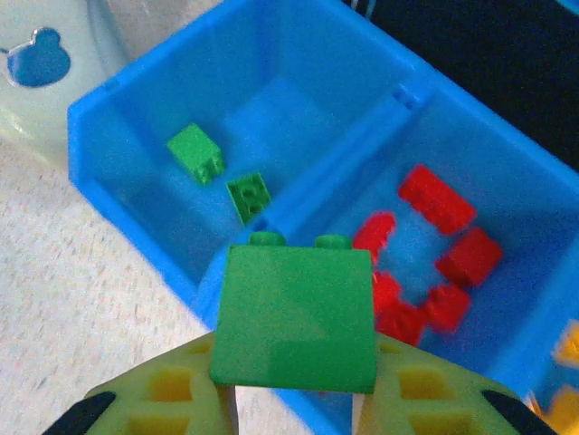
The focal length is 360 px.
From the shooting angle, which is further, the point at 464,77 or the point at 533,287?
the point at 464,77

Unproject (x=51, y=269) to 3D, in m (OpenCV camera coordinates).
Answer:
(-0.208, 0.042, 0.304)

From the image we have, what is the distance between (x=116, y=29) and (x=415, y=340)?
329 mm

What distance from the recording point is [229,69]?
30.5cm

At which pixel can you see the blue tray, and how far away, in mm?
(118, 172), 288 mm

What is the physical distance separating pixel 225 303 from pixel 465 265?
269 millimetres

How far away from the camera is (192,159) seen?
1.003ft

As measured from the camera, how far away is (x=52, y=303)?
11.63 inches

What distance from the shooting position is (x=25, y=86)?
24.1cm

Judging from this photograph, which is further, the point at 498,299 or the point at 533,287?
the point at 498,299

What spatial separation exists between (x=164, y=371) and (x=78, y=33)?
0.831 ft

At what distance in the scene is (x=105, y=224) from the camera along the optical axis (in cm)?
31.9

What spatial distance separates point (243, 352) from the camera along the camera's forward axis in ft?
0.22

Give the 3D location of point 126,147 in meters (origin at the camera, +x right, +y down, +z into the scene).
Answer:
(-0.129, -0.058, 0.277)

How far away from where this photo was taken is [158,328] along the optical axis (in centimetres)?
29.3

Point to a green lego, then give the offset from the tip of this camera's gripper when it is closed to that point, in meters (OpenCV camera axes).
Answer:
(294, 317), offset (-0.001, -0.015, -0.022)

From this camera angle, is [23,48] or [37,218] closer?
[23,48]

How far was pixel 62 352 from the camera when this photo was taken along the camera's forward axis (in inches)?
11.16

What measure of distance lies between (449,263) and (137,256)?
0.887 feet
